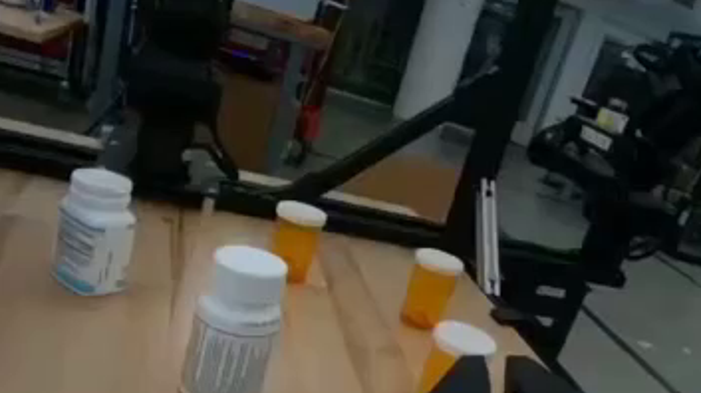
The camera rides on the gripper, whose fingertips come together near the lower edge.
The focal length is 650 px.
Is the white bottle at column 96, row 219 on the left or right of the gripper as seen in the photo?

It's left for the white bottle at column 96, row 219.

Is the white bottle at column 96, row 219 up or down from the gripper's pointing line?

Move down.

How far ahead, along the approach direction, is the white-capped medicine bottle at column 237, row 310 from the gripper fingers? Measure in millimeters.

I'd say 246 millimeters.

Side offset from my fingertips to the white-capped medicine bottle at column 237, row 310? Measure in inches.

5 inches left, roughly.

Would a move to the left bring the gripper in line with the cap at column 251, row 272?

yes

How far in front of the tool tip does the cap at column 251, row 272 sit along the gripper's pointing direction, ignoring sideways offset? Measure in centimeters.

25 centimeters ahead.

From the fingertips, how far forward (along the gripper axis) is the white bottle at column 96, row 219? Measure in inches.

13 inches ahead.

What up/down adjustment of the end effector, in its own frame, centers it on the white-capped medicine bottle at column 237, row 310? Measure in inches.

Move the gripper 4 inches down.

